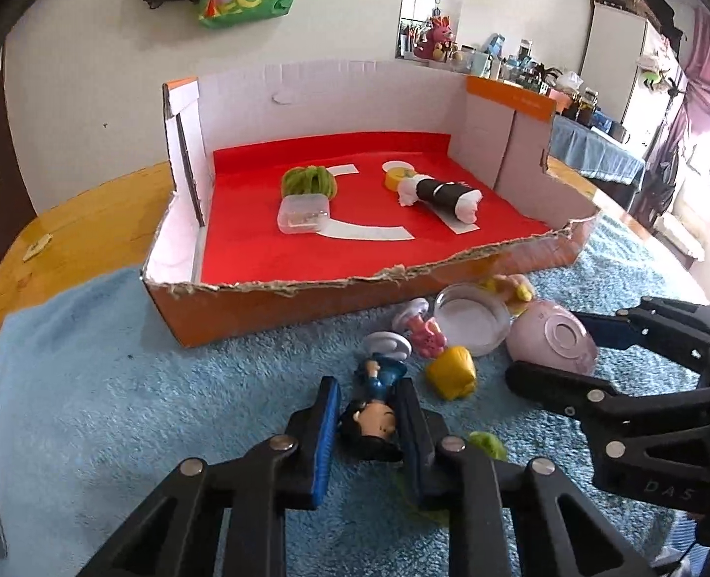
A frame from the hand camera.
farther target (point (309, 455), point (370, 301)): Point (370, 301)
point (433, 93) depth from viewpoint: 264 mm
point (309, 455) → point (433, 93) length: 330 mm
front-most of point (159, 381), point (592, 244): Point (159, 381)
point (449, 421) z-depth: 114 mm
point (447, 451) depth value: 70 mm
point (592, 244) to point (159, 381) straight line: 353 mm
